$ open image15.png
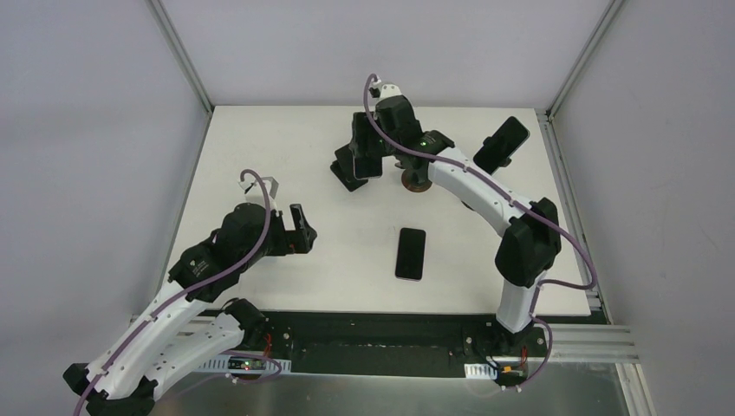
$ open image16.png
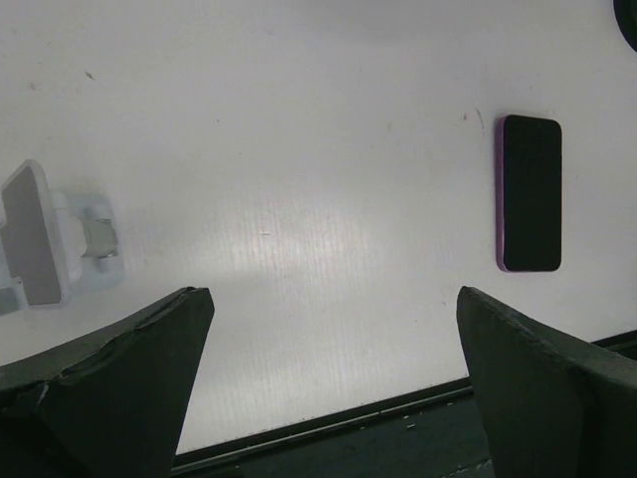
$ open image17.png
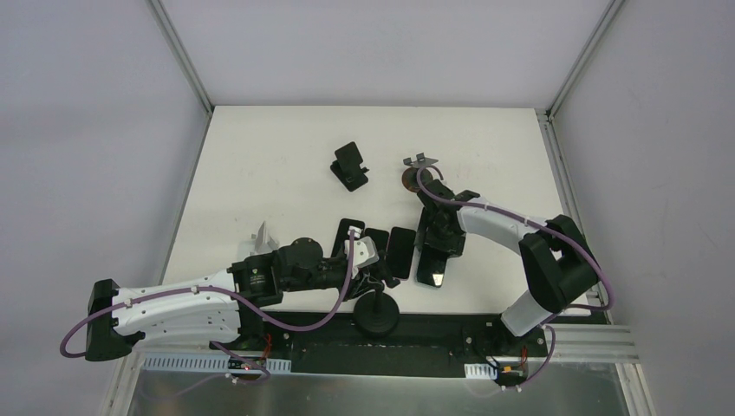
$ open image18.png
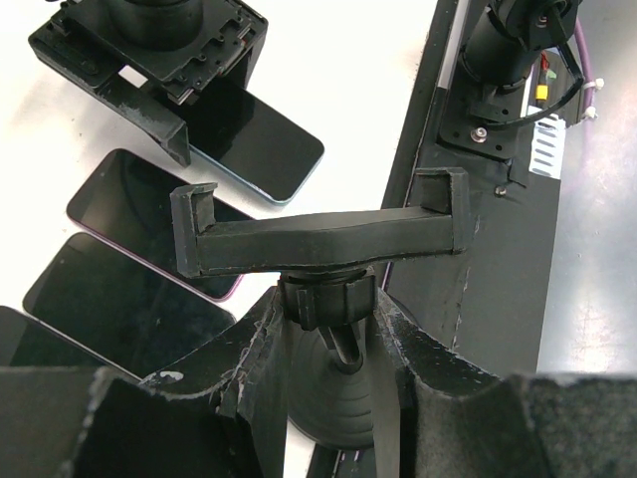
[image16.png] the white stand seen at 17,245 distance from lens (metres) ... 0.219
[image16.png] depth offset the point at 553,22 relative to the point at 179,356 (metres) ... 0.303
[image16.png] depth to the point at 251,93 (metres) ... 0.336
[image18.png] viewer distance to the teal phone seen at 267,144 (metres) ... 0.362
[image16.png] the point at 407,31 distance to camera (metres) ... 0.378
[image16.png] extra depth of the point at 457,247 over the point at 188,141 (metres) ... 0.062
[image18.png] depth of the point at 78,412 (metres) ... 0.033
